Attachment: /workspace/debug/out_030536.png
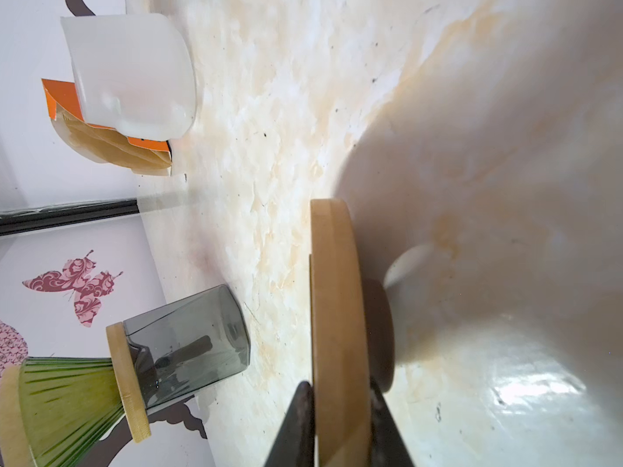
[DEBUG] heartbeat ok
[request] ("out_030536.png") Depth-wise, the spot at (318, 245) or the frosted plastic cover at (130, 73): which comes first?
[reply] the spot at (318, 245)
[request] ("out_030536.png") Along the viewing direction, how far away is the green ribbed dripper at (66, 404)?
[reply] approximately 23.7 centimeters
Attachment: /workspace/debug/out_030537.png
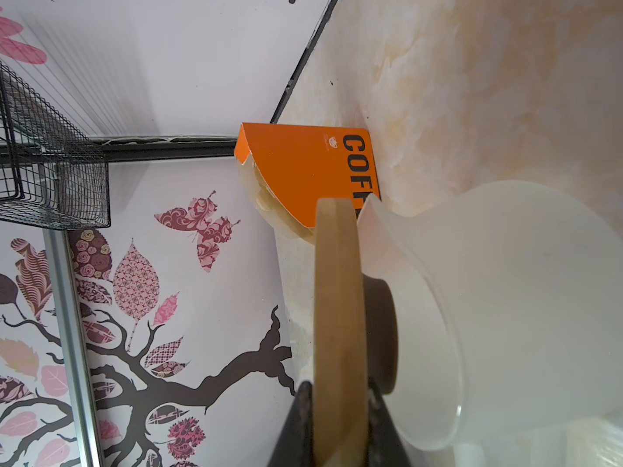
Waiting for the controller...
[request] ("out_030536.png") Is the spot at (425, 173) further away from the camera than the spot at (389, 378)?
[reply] no
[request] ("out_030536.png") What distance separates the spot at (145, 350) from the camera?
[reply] approximately 26.6 centimeters
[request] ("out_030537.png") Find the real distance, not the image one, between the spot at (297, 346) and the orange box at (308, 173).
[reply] approximately 52.9 centimeters
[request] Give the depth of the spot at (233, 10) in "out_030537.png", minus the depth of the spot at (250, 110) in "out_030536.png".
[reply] 16.1 centimeters
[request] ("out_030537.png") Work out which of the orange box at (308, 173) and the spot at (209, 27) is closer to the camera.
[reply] the orange box at (308, 173)
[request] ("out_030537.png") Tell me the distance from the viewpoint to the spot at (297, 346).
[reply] approximately 68.0 centimeters
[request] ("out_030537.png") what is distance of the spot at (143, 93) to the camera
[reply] approximately 53.2 centimeters
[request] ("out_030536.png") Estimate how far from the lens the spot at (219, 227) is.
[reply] approximately 31.1 centimeters
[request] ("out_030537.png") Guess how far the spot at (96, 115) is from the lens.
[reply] approximately 59.0 centimeters
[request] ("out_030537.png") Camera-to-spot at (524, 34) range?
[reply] approximately 12.6 centimeters
